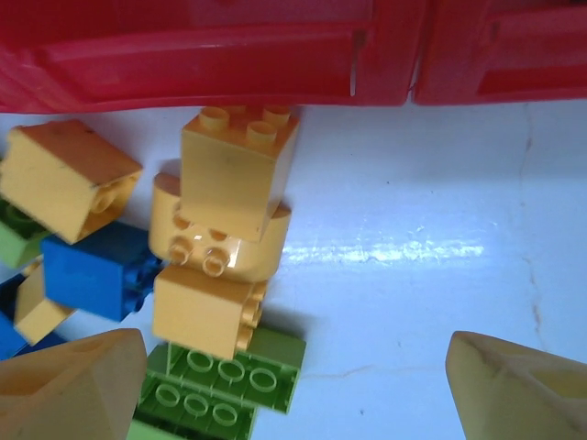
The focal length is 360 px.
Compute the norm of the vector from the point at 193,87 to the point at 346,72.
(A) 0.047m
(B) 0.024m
A
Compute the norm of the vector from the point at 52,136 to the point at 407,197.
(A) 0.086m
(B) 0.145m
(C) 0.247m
B
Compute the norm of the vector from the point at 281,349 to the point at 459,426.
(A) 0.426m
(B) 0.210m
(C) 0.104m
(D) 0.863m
C
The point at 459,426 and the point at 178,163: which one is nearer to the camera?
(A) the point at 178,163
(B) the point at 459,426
A
